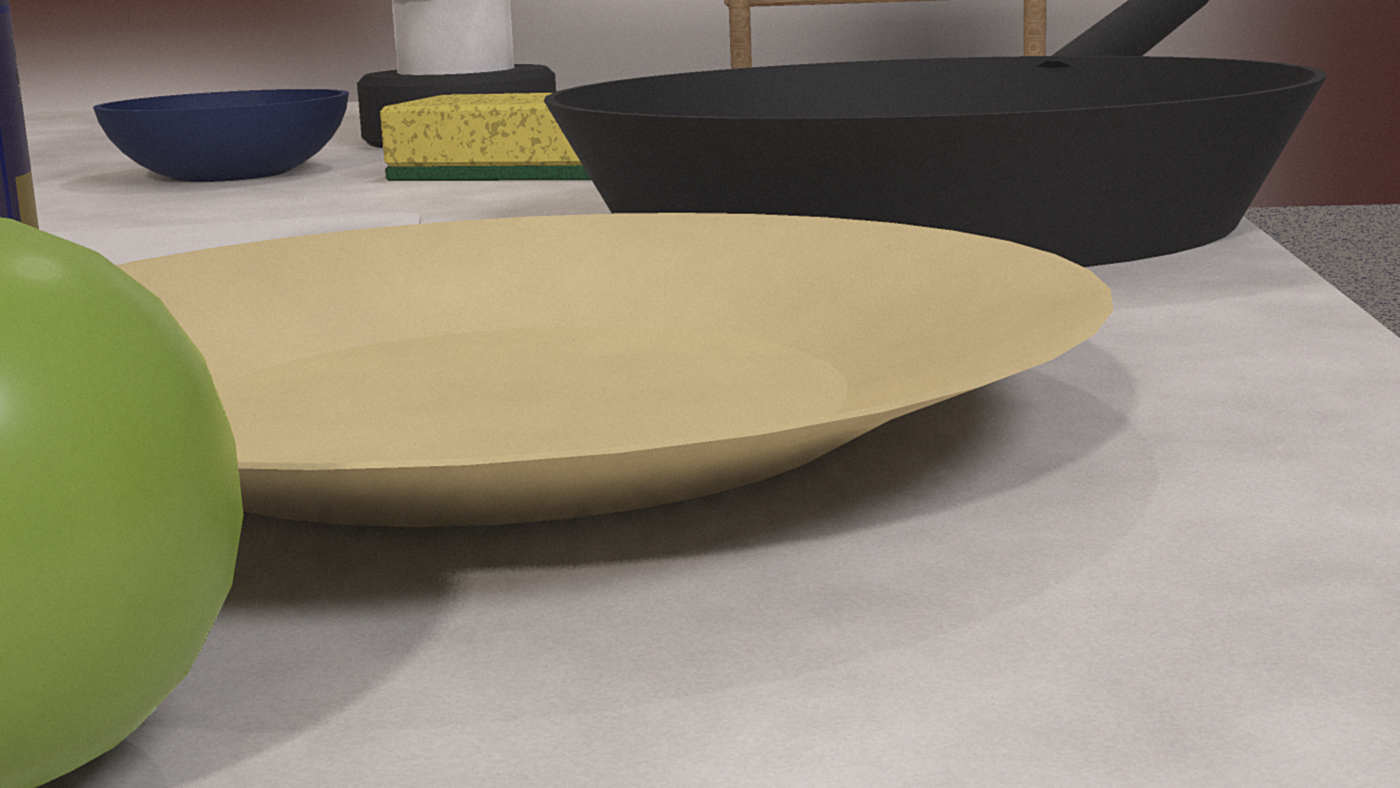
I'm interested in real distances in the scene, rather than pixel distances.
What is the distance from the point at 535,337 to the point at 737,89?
0.929 ft

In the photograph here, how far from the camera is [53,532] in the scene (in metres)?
0.165

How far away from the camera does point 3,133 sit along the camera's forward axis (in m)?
0.363

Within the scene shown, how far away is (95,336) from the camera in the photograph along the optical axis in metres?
0.174

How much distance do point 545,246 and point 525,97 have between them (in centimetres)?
33.3

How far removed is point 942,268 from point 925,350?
0.142 feet

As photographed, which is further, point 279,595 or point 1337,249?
point 1337,249

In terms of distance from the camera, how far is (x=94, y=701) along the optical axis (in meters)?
0.174

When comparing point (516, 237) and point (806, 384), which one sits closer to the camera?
point (806, 384)

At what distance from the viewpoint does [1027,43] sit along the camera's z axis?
2184 mm

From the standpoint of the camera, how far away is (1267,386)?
342mm

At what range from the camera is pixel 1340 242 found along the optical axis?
4.254m

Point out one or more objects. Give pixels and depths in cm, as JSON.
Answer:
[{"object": "pan", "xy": [961, 162], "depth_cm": 44.6}, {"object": "sponge", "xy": [477, 140], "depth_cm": 71.8}]

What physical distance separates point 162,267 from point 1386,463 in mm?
261

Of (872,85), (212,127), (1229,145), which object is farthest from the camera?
(212,127)

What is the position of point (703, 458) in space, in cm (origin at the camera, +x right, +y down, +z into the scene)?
(0.0, 0.9, 24.6)

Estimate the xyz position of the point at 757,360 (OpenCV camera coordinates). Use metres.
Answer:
(0.012, -0.007, 0.358)

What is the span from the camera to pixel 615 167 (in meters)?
0.503
